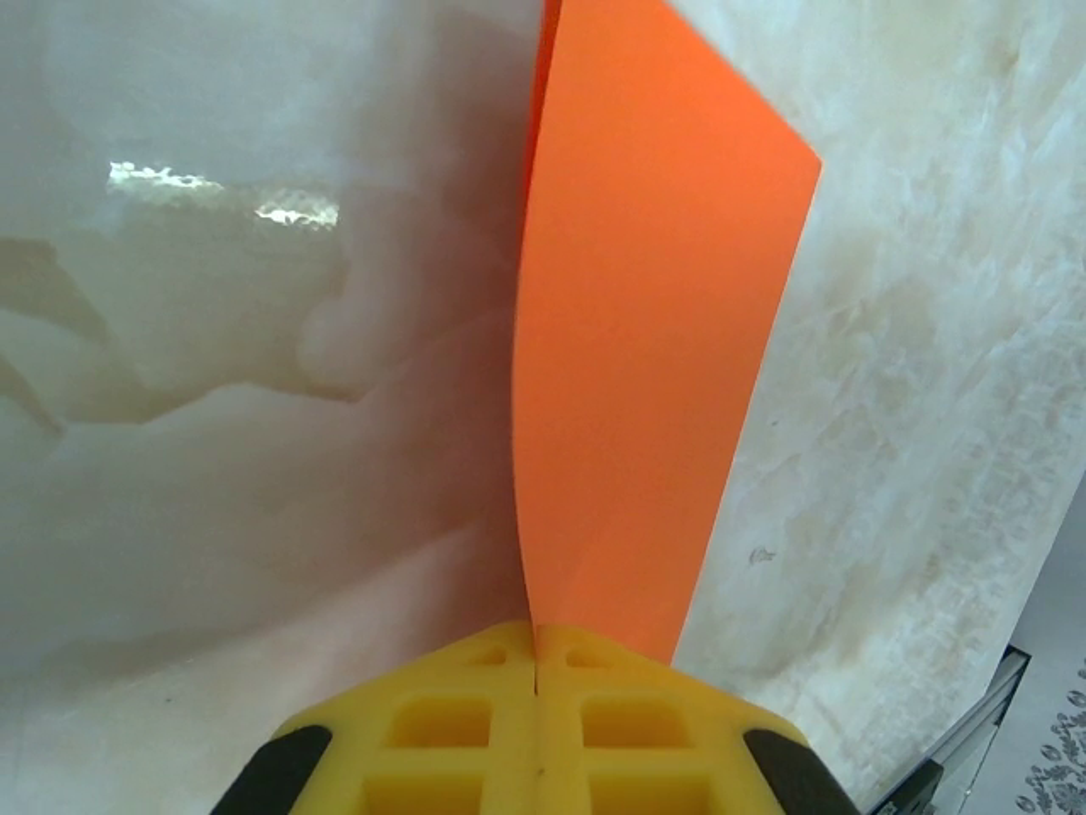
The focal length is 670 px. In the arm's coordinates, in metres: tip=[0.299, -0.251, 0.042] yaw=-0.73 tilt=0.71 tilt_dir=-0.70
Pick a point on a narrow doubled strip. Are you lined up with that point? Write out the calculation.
Narrow doubled strip: at (654, 340)
Where the gripper would land if lowered vertically: (431, 564)
Offset right in the image ~ 0.042 m
Offset up in the image ~ 0.032 m
Image right, in the arm's axes = (cos(yaw), sin(yaw)) = (cos(-0.73), sin(-0.73)) = (0.745, -0.667)
Image up, in the arm's axes = (-sin(yaw), cos(yaw)) = (0.667, 0.745)
Move = offset right * image right + offset up * image up = 0.042 * (0.745, -0.667) + 0.032 * (0.667, 0.745) = (0.053, -0.004) m
Target = tip + move = (0.299, -0.251) + (0.053, -0.004) = (0.352, -0.255) m
Length of the move = sqrt(0.053**2 + (-0.004)**2) = 0.053 m
Lined up (within 0.02 m)? 0.053 >= 0.02, so no
